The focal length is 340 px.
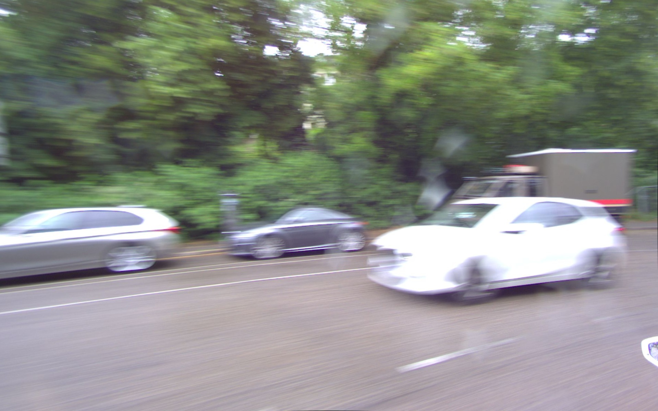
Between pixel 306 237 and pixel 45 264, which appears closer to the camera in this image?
pixel 45 264

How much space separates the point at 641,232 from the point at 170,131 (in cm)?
1772

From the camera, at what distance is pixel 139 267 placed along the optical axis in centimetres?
751

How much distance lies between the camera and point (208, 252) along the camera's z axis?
941 centimetres

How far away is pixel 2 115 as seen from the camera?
10218mm

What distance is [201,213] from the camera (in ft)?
36.5

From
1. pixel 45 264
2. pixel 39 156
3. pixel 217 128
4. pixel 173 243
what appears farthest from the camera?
pixel 217 128

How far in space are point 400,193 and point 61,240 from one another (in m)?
11.8

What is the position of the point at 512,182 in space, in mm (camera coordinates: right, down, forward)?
(6312, -856, 11775)

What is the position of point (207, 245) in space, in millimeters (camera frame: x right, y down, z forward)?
(-3743, 1086, 10156)

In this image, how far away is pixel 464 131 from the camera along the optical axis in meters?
13.2

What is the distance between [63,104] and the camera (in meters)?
11.5

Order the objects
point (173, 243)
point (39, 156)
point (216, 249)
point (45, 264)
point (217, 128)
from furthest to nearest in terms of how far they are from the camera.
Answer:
point (217, 128) > point (39, 156) > point (216, 249) > point (173, 243) > point (45, 264)

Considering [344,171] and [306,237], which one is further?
[344,171]

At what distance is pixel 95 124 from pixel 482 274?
1480cm

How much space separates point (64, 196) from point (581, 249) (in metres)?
13.2

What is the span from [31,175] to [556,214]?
16.5 m

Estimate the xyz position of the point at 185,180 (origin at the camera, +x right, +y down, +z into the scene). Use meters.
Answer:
(-4.91, -0.90, 11.37)

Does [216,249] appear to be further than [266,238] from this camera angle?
Yes

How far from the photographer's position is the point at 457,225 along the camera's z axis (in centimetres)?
565

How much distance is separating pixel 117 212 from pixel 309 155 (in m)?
8.08

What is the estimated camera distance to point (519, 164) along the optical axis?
11.7 metres

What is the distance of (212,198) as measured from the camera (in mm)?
12049
